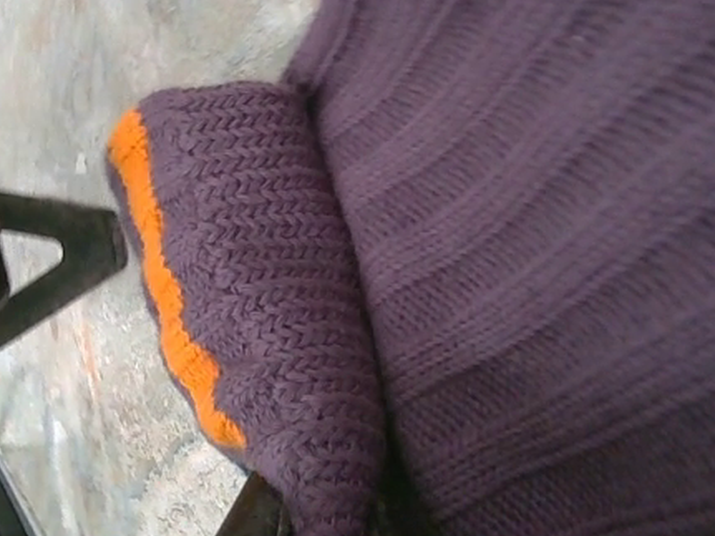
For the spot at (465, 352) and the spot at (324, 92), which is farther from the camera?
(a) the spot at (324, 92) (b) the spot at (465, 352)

(a) the spot at (324, 92)

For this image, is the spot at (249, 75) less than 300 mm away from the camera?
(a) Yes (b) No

(a) Yes

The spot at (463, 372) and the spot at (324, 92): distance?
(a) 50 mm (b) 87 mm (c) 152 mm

(a) 50 mm

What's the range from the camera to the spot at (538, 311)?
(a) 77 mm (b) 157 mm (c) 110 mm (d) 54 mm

(a) 77 mm

